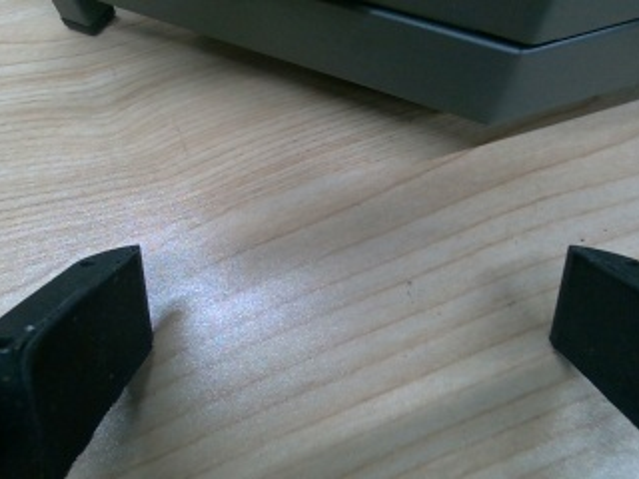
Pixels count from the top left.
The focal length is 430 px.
> which is nearer, point (68, 72) or point (432, 60)
Reply in plain English.
Measured from the camera, the closer of point (68, 72) and point (432, 60) is point (432, 60).
> which is nearer, point (196, 62) or point (314, 358)
Reply in plain English.
Measured from the camera, the closer of point (196, 62) and point (314, 358) is point (314, 358).
> Distance of point (610, 422) from the lens? Reply in plain English.
From where the picture was taken, point (610, 422) is about 9.1 centimetres away.
> How far away from the viewer does point (540, 260) sit? Reply in plain English.
From where the picture was taken, point (540, 260) is about 10.7 centimetres away.
> Looking at this photo, what's the depth of point (578, 356)? Reply in plain English.
The z-distance from the camera to point (578, 356) is 8.8 centimetres.
> Any idea how far point (540, 260) is from point (432, 60)? Reply in plain English.
The distance of point (540, 260) from point (432, 60) is about 5.5 centimetres.
